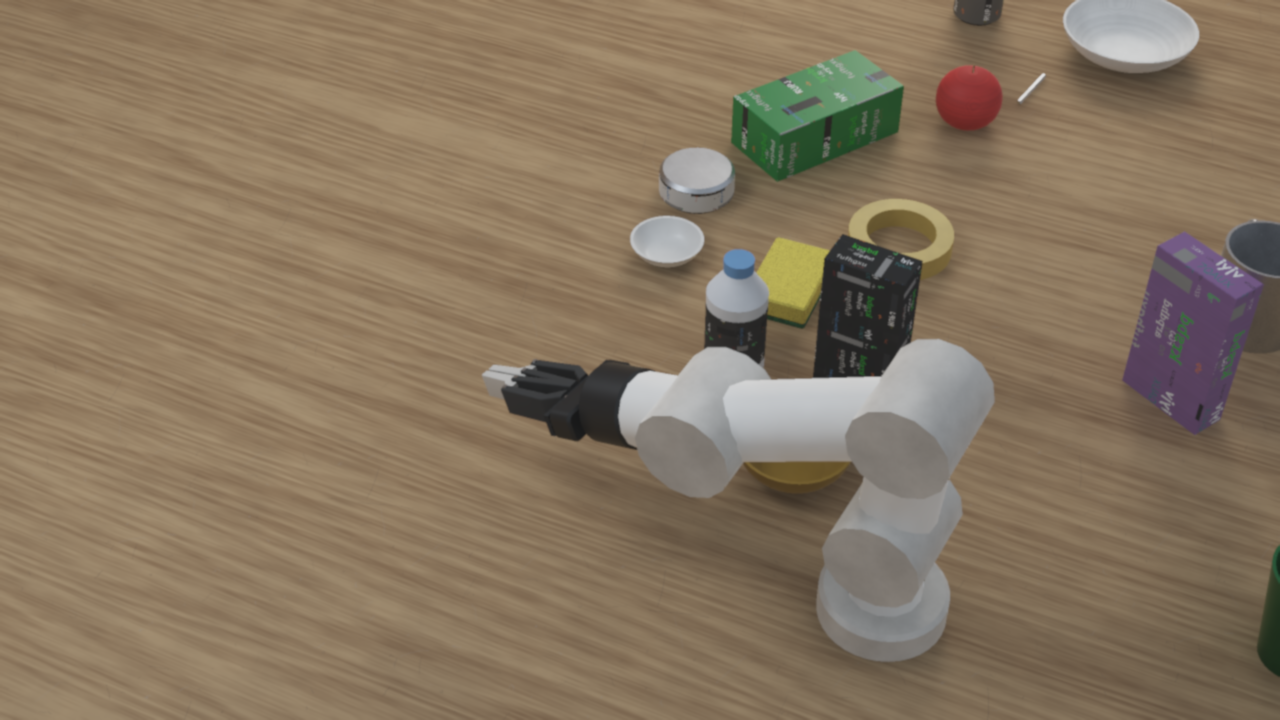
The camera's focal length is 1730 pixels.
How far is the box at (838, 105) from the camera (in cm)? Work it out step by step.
True size ≈ 20.1 cm
Edge pixels: (736, 146), (898, 82)
Size in the image = √((898 − 736)² + (146 − 82)²) = 174 px
Depth = focal length × true size / size in the image = 1730 × 20.1 / 174 = 199.8 cm
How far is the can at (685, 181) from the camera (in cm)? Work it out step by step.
True size ≈ 8.3 cm
Edge pixels: (659, 181), (734, 181)
Size in the image = 734 − 659 = 75 px
Depth = focal length × true size / size in the image = 1730 × 8.3 / 75 = 191.5 cm
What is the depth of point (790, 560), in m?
1.568
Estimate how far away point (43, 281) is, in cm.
185.2
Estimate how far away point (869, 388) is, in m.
1.353
